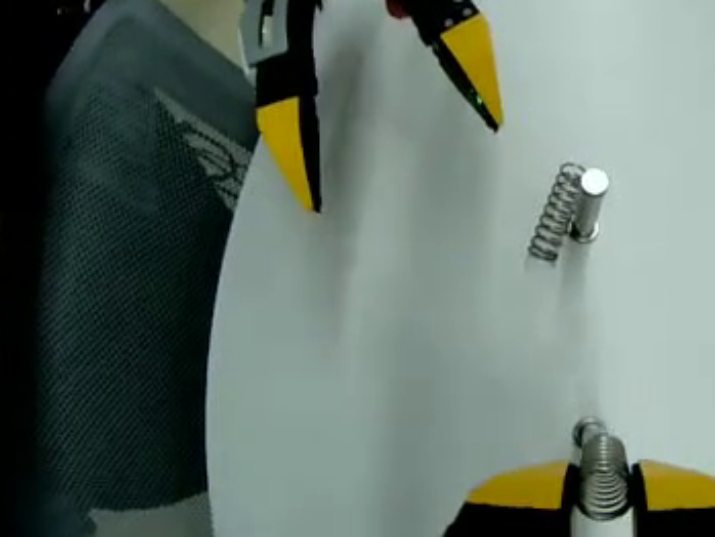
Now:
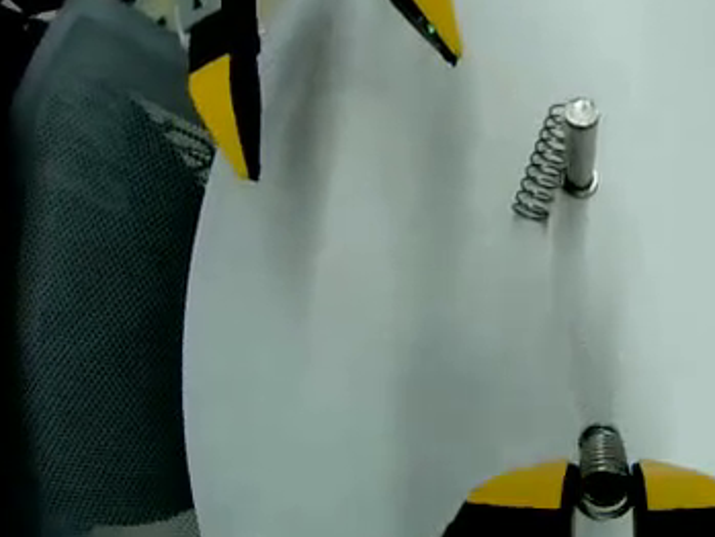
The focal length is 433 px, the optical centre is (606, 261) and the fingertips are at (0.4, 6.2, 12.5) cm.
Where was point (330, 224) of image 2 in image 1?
[361, 248]
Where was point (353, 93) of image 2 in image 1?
[383, 126]
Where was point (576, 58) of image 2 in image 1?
[585, 107]
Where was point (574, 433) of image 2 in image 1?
[570, 433]
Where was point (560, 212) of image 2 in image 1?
[566, 254]
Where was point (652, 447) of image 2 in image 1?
[641, 450]
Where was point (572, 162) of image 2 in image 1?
[580, 216]
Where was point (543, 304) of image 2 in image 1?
[550, 330]
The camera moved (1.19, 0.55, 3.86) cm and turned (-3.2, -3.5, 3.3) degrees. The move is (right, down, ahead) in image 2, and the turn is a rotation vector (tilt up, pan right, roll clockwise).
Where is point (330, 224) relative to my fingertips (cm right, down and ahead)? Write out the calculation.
Same point in image 1: (361, 248)
Lens distortion: too large to triangulate
Estimated depth ≈ 17.1 cm
Right of the camera ≈ -12.7 cm
Down from the camera ≈ -1.7 cm
From the fingertips = (right, down, depth) − fingertips = (-12.7, -1.7, 17.1) − (0.4, 6.2, 12.5) = (-13.1, -7.9, 4.6) cm
Would closing now pinch that exact spot? no
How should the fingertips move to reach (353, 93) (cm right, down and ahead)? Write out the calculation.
Same point in image 1: (383, 126)
Lens distortion: too large to triangulate
Estimated depth ≈ 18.7 cm
Right of the camera ≈ -13.3 cm
Down from the camera ≈ -8.8 cm
From the fingertips = (right, down, depth) − fingertips = (-13.3, -8.8, 18.7) − (0.4, 6.2, 12.5) = (-13.7, -15.0, 6.2) cm
Would closing now pinch that exact spot? no
